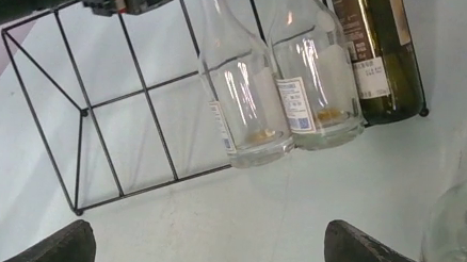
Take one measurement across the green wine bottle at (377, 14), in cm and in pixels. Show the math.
Physical size ≈ 6.9 cm
Edge pixels: (342, 23), (403, 8)
Size in the image = √((403 - 342)² + (23 - 8)²) = 63 px
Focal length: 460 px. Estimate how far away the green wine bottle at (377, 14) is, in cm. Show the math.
Distance = focal length · physical size / size in the image = 460 · 6.9 / 63 = 50.4 cm
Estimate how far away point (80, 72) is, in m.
0.86
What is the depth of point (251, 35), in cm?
55.5
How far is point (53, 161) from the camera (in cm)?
73.5
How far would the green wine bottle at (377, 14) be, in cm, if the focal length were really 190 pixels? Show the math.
Distance = focal length · physical size / size in the image = 190 · 6.9 / 63 = 20.8 cm
